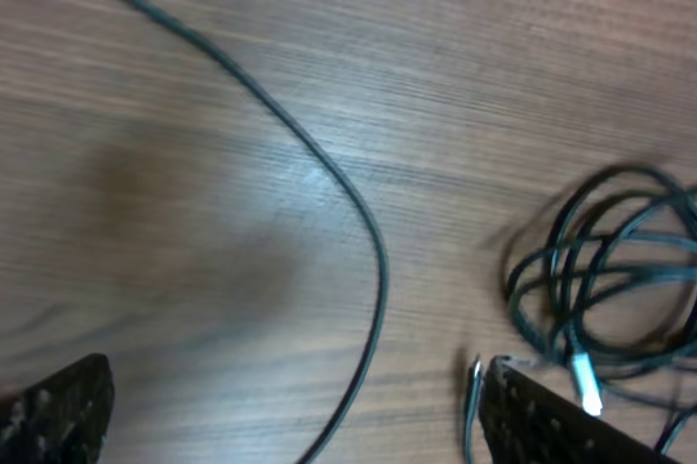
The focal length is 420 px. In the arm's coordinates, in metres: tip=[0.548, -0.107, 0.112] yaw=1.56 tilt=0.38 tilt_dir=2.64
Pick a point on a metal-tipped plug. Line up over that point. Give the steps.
Metal-tipped plug: at (582, 373)
Spot straight below the gripper: (258, 272)
Offset right in the image ~ 0.168 m
Offset up in the image ~ -0.052 m
Image right, in the arm's axes = (cos(yaw), sin(yaw)) = (cos(1.56), sin(1.56)) = (0.011, 1.000)
Image up, in the arm's axes = (-sin(yaw), cos(yaw)) = (-1.000, 0.011)
Move = offset right * image right + offset up * image up = 0.168 * (0.011, 1.000) + (-0.052) * (-1.000, 0.011) = (0.054, 0.167) m
Goal = tip + move = (0.548, -0.107) + (0.054, 0.167) = (0.602, 0.060) m
Length of the move = sqrt(0.054**2 + 0.167**2) = 0.176 m
Already lined up (within 0.02 m)? 0.176 >= 0.02, so no
